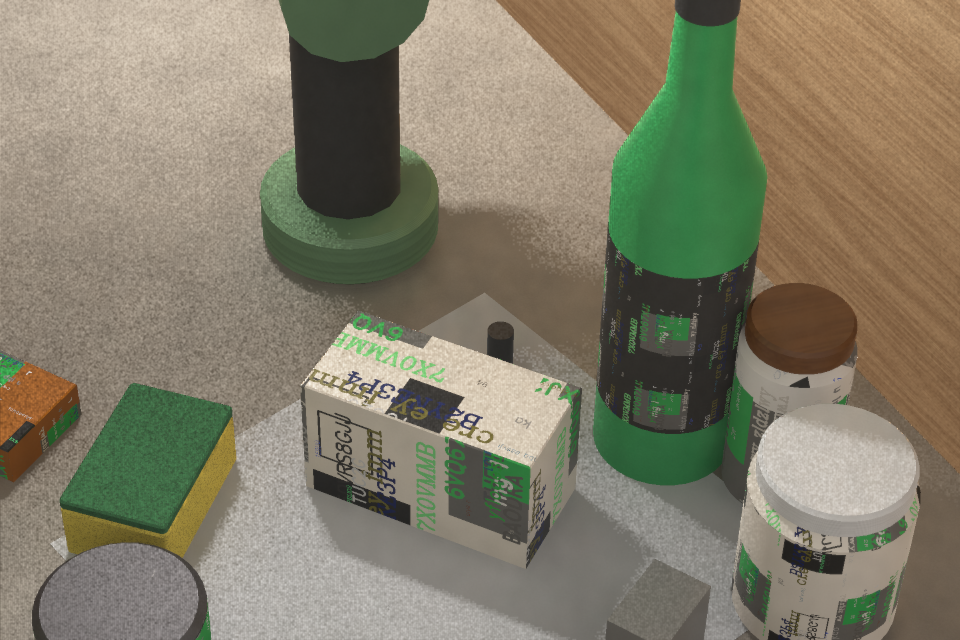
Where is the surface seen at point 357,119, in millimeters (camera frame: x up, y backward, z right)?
(112, -1226, -69)

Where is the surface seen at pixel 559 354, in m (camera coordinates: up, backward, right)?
(-0.020, -1.245, 0.045)

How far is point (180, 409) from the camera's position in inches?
45.32

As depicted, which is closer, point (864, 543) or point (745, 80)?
point (864, 543)

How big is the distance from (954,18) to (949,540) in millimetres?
367

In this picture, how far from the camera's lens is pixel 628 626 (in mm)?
1049

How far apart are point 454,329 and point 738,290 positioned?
222 mm

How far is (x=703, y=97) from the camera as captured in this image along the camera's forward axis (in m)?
1.02

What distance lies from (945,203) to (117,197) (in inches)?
20.97

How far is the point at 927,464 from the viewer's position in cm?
118.7

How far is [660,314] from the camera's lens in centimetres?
108.9

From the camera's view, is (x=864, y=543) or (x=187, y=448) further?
(x=187, y=448)

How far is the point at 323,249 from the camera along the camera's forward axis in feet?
4.14

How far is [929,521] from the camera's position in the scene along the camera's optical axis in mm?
1157

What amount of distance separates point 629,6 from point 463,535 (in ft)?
2.27

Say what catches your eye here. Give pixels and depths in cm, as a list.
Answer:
- bottle [679, 261]: 106.3 cm
- cap [500, 341]: 121.7 cm

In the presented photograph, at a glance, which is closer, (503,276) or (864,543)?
(864,543)

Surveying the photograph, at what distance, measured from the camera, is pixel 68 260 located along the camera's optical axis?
1.30 meters
